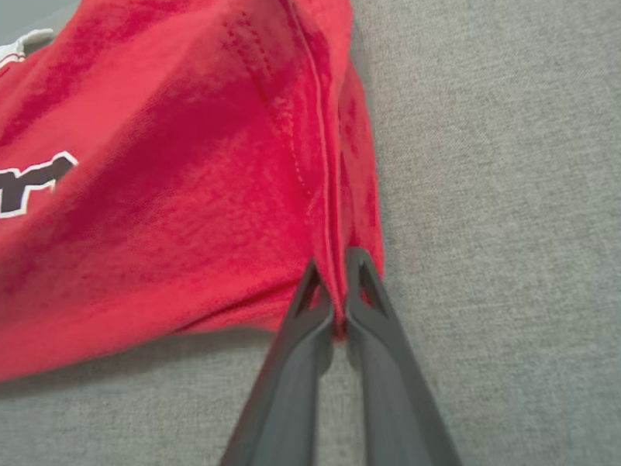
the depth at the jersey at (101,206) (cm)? 15.3cm.
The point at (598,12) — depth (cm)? 14.2cm.
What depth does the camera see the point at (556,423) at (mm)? 97mm.
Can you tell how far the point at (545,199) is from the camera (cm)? 11.8cm.
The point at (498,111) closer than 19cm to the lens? Yes.
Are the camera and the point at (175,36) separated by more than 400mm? No.
